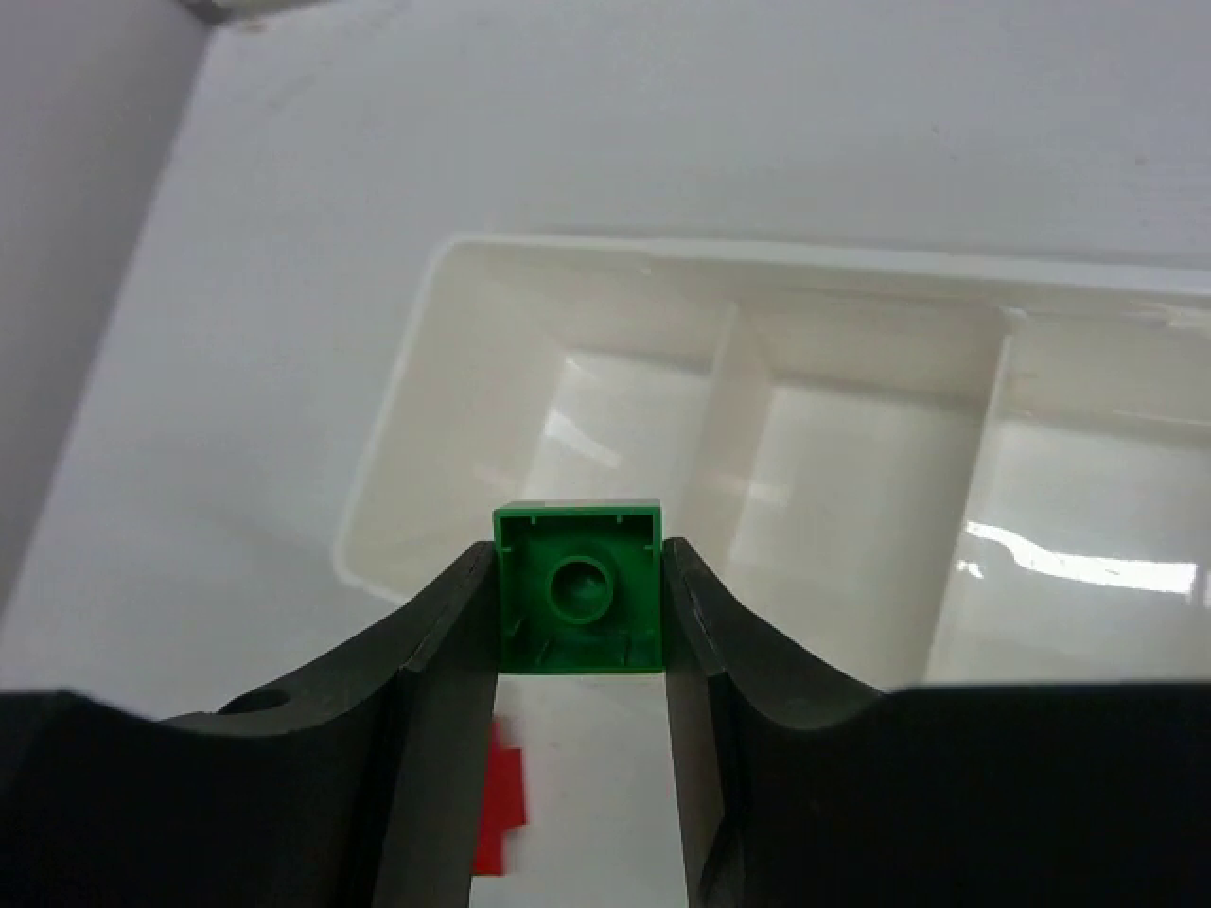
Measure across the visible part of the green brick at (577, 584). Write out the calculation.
Real size ≈ 3.2 cm
Edges: (576, 501), (579, 671)
Size in the image = sqrt((579 - 576)^2 + (671 - 501)^2) = 170 px
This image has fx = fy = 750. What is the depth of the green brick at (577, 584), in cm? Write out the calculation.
Distance = focal length * real size / size in the image = 750 * 3.2 / 170 = 14.1 cm
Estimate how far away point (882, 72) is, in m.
0.327
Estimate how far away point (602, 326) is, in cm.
32.7
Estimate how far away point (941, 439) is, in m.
0.276
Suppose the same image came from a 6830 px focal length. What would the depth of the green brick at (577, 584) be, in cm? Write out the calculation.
Distance = focal length * real size / size in the image = 6830 * 3.2 / 170 = 128.6 cm
